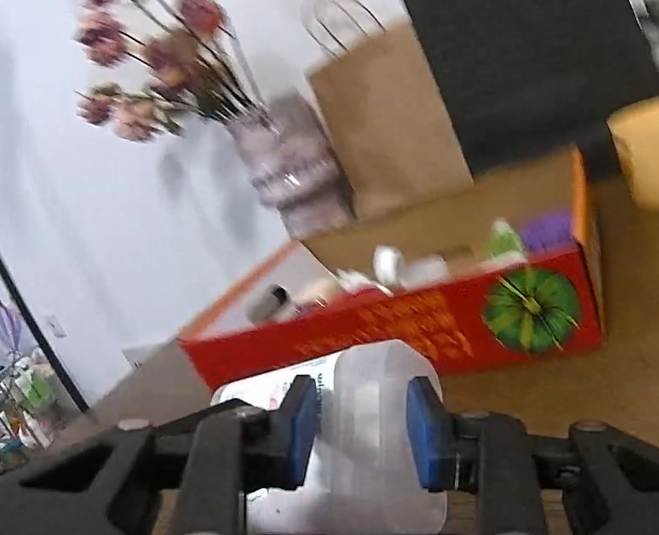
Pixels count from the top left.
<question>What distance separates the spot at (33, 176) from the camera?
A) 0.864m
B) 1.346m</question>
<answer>B) 1.346m</answer>
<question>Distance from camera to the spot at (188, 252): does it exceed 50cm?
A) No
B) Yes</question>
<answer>B) Yes</answer>
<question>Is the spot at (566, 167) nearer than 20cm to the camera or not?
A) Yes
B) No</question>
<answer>B) No</answer>
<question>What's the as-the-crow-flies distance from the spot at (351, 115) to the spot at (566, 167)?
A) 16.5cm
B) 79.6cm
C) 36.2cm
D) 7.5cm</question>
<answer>C) 36.2cm</answer>
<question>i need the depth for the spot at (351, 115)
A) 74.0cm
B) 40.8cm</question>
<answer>A) 74.0cm</answer>
